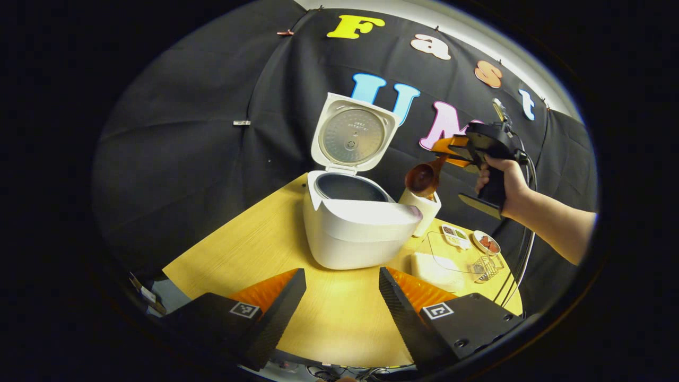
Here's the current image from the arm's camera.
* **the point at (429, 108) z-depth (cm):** 63.5
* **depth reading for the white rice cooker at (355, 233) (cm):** 27.8
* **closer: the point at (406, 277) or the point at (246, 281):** point at (406, 277)
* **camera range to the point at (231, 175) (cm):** 77.5
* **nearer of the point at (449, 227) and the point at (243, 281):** point at (243, 281)
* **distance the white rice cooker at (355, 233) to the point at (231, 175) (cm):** 81.5
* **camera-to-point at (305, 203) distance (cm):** 43.7
